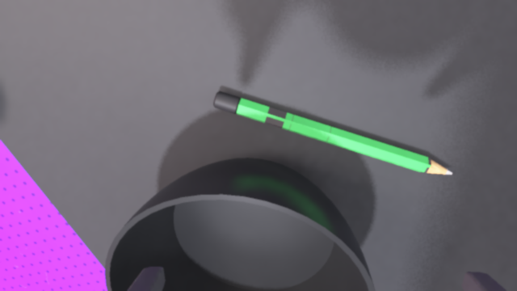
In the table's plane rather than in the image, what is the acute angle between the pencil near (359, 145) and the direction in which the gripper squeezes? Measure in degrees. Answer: 16
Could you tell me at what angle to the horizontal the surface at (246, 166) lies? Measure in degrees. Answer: 76
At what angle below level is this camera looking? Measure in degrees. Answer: 64
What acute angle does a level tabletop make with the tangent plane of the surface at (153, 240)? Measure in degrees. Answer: 74
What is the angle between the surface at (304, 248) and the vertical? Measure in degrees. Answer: 90
